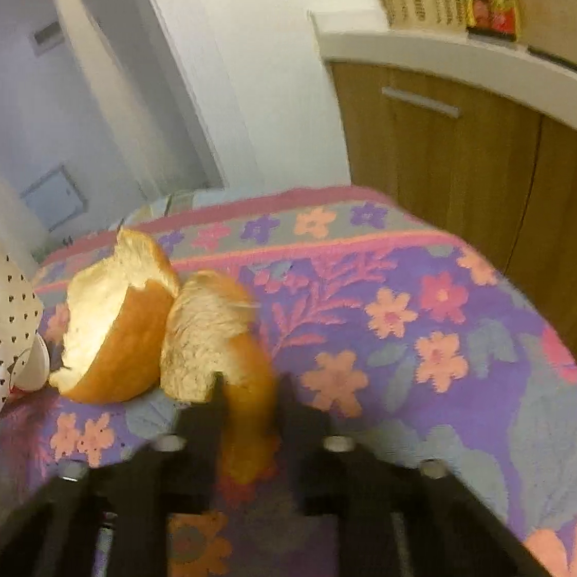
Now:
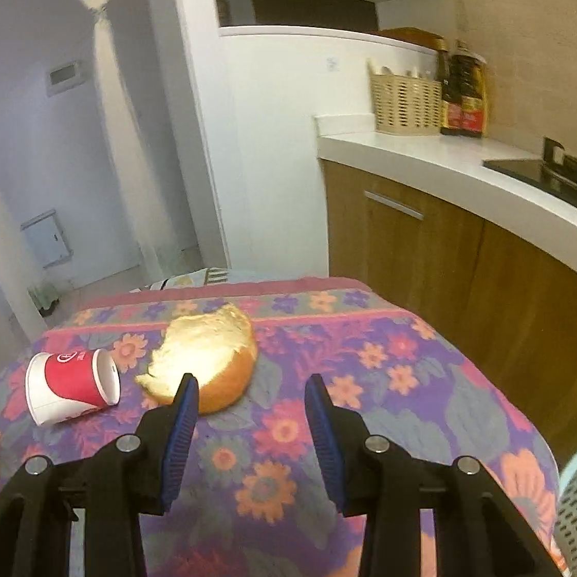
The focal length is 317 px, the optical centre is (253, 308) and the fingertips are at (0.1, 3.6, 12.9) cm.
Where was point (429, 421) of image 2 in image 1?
[480, 448]
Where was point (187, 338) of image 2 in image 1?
[96, 303]
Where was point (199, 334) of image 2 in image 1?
[108, 292]
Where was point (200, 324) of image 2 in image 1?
[103, 276]
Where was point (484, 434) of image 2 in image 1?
[563, 477]
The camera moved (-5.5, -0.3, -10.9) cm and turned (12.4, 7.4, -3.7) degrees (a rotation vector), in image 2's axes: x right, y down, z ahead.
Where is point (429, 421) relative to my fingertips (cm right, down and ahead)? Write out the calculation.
In image 1: (480, 448)
Lens distortion: large, but it mostly cancels out here
Without the rotation = (480, 448) rotated by (-12.4, -7.4, 3.7) degrees = (436, 538)
Parallax in y = 538 - 421 = 117 px
Pixels from centre = 538 - 308 = 230 px
Depth = (focal length × move down - pixels from centre × move ahead) / parallax = (317 × (-0.3) - 230 × (-10.9)) / 117 = (-95.1 - (-2507)) / 117 = 2411.9 / 117 = 20.6 cm
Right of the camera ≈ 13.6 cm
Down from the camera ≈ 8.7 cm
From the fingertips = (right, down, depth) - fingertips = (13.6, 8.7, 20.6) - (0.1, 3.6, 12.9) = (13.5, 5.1, 7.7) cm
If I closed now, would that point be between the fingertips? no
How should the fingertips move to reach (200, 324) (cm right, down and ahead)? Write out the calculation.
In image 1: (103, 276)
Lens distortion: large, but it mostly cancels out here
Without the rotation = (103, 276) rotated by (-12.4, -7.4, 3.7) degrees = (50, 333)
Parallax in x = 50 - 200 = -150 px
Pixels from centre = 50 - 253 = -203 px
Depth = (focal length × move right - pixels from centre × move ahead) / parallax = (317 × (-5.5) - (-203) × (-10.9)) / (-150) = (-1743.5 - 2212.7) / (-150) = -3956.2 / (-150) = 26.4 cm
Right of the camera = (x - centre x) × depth / focal length = (200 - 253) × 26.4 / 317 = -4.4 cm
Down from the camera = (y - centre y) × depth / focal length = (324 - 308) × 26.4 / 317 = 1.3 cm
From the fingertips = (right, down, depth) - fingertips = (-4.4, 1.3, 26.4) - (0.1, 3.6, 12.9) = (-4.5, -2.3, 13.5) cm
If I closed now, would that point be between the fingertips? no
